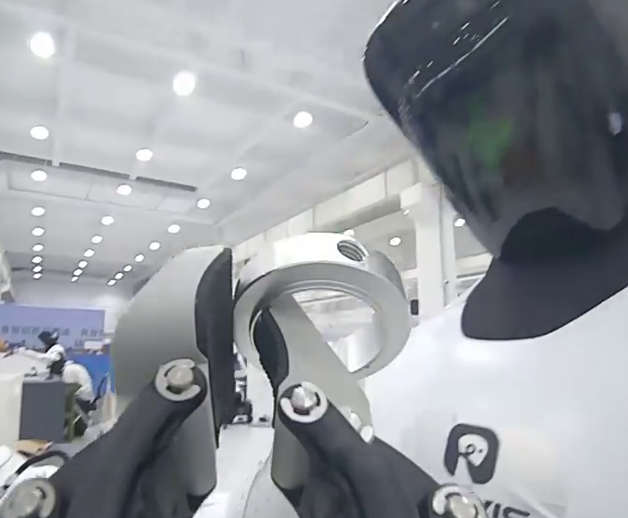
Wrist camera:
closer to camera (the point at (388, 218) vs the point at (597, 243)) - The point at (597, 243).
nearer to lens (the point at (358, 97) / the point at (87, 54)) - The point at (87, 54).
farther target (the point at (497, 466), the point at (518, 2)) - The point at (518, 2).
